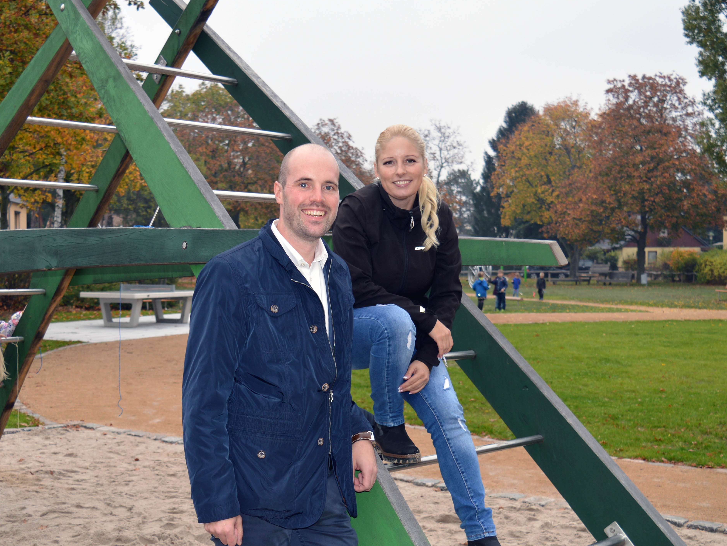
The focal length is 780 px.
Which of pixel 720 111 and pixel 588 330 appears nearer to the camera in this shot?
pixel 588 330

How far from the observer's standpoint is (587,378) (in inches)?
446

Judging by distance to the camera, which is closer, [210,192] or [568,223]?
[210,192]

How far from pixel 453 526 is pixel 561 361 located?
27.6 feet

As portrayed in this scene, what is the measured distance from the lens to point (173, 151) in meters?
2.70

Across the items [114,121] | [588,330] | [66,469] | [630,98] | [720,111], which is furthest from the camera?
[630,98]

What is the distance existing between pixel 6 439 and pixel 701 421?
7.13m

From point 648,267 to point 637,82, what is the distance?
11245 mm

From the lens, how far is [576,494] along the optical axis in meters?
3.08

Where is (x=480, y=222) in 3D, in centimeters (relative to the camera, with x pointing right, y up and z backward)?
(1011, 433, -6941)

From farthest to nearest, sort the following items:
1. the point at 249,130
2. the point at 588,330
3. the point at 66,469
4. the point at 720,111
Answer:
the point at 720,111 > the point at 588,330 > the point at 66,469 > the point at 249,130

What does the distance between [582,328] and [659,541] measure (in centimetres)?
1613

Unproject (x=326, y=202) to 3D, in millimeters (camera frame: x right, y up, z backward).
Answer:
(-99, 185, -2078)

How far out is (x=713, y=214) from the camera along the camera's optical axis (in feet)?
143

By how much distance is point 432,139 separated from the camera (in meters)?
60.5

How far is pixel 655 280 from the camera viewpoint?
46472mm

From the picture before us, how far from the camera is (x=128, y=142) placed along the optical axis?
2937mm

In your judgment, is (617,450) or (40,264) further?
(617,450)

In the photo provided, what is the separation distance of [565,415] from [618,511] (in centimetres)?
40

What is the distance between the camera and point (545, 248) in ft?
10.8

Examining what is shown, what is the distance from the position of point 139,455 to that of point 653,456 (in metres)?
4.50

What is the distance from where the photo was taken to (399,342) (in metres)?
2.71

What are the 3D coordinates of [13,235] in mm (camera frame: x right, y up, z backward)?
(-1167, 125, -2535)
